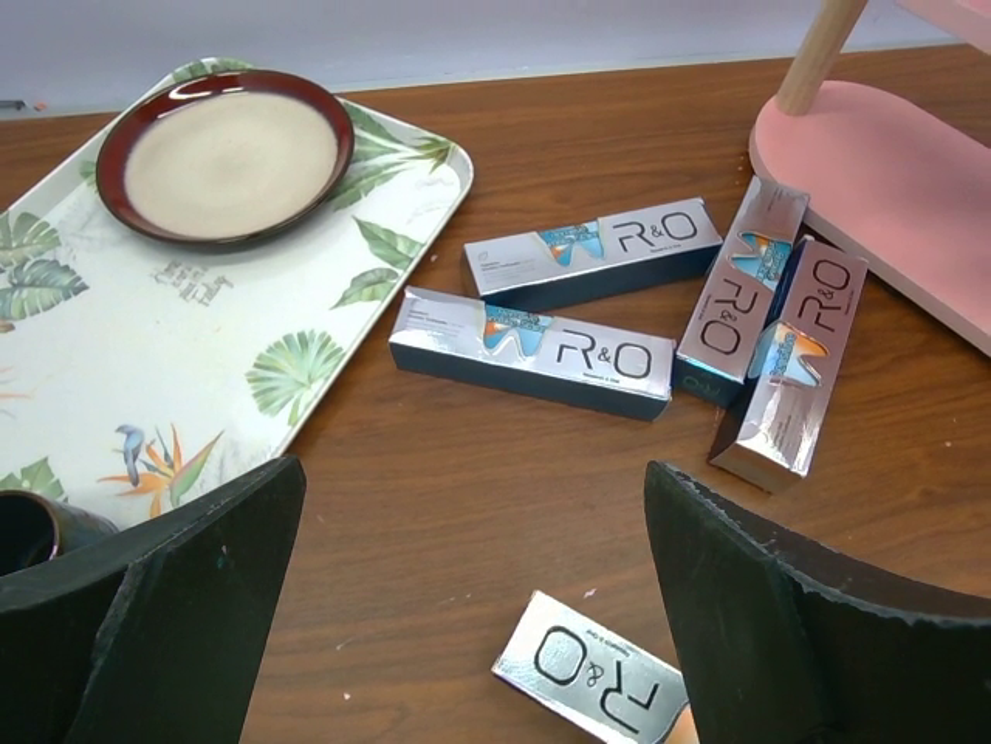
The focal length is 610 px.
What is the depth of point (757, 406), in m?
0.38
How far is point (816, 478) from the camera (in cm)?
40.3
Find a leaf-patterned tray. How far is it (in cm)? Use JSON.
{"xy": [163, 368], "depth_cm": 41.7}
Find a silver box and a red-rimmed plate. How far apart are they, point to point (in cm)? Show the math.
Silver box: pixel (452, 337), depth ≈ 39.7 cm
Red-rimmed plate: pixel (225, 155), depth ≈ 50.0 cm
Offset in the image plane ≈ 25.5 cm
Depth offset = 50.0 - 39.7 = 10.3 cm
Distance = √(offset in the image plane² + depth offset²) = √(25.5² + 10.3²) = 27.5 cm
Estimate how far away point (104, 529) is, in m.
0.33
